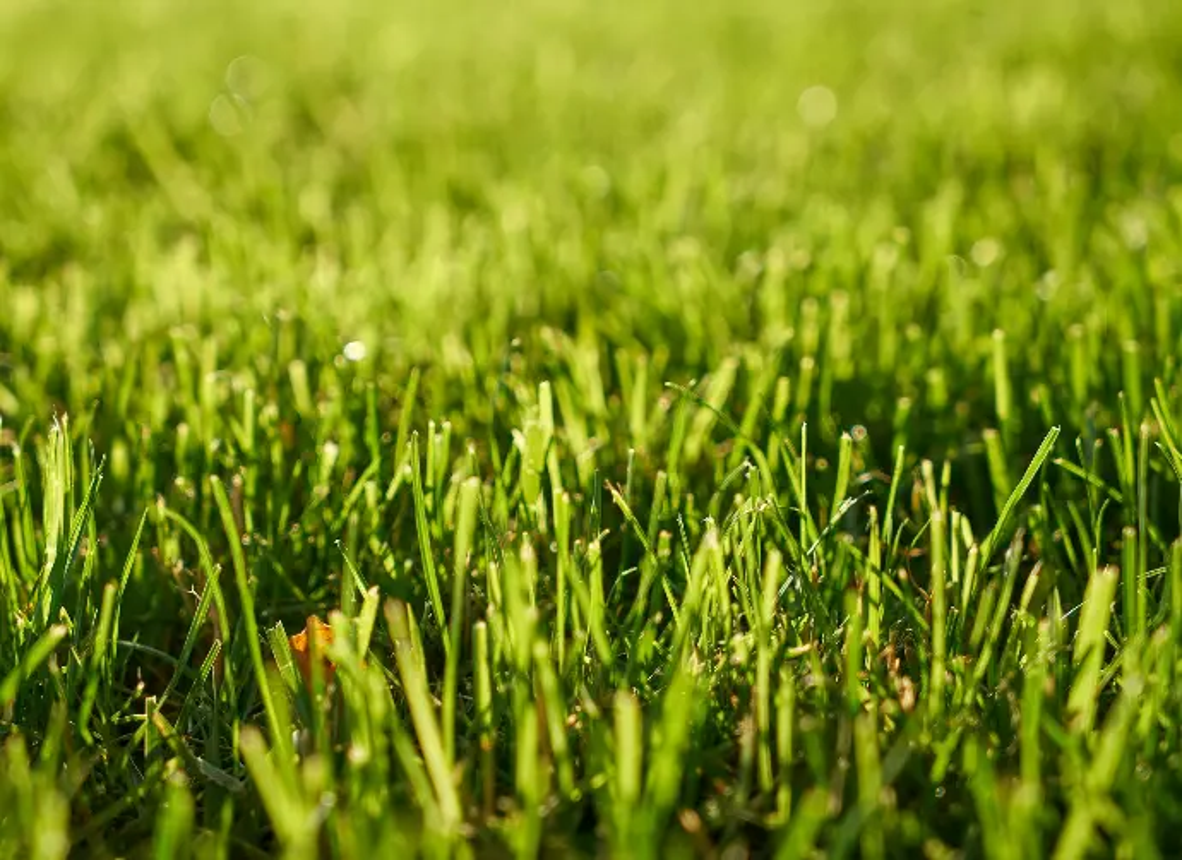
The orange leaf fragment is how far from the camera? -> 36.1 cm, roughly.
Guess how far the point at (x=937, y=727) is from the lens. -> Somewhere near 35.5 cm.
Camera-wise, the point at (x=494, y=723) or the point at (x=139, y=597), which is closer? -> The point at (x=494, y=723) is nearer.
